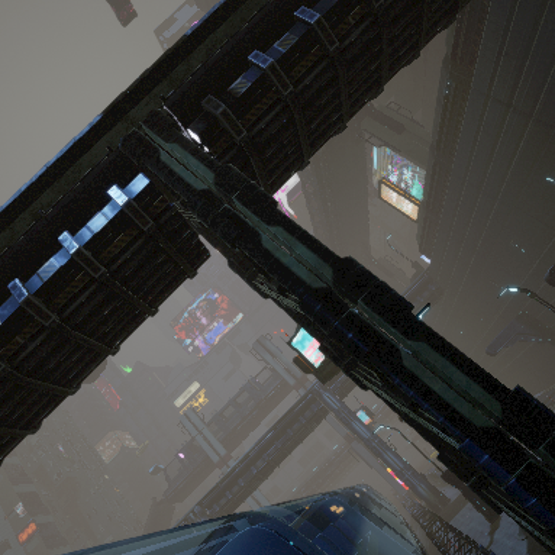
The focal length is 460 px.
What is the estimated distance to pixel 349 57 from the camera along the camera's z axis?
34.0ft

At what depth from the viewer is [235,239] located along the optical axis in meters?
8.17

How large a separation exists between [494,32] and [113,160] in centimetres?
1551

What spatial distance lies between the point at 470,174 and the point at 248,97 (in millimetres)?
18603

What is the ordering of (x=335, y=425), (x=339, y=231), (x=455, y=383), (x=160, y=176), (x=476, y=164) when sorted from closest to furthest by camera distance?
1. (x=455, y=383)
2. (x=160, y=176)
3. (x=476, y=164)
4. (x=339, y=231)
5. (x=335, y=425)

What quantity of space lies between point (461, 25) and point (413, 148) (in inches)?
550

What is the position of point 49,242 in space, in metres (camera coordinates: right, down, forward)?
(-4.57, -0.68, 8.97)

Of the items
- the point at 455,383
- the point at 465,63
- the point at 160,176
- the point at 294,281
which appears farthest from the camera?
the point at 465,63

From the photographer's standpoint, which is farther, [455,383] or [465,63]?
[465,63]

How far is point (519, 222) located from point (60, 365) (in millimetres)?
23754

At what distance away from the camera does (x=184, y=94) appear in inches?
373

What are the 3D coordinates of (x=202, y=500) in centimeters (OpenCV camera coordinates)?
(-598, 1744, 3485)

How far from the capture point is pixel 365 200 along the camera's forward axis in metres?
49.9

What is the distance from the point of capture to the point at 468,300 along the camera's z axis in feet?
121

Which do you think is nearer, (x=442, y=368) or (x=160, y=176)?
(x=442, y=368)

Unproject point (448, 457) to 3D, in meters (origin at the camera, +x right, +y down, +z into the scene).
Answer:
(3.02, 3.24, 8.42)

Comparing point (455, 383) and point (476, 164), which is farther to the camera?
point (476, 164)

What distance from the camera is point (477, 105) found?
69.4ft

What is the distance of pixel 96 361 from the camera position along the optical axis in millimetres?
10428

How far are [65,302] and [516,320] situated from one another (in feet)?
96.9

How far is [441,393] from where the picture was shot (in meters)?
6.49

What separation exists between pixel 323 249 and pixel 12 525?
8000 cm

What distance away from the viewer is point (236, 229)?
26.7 feet
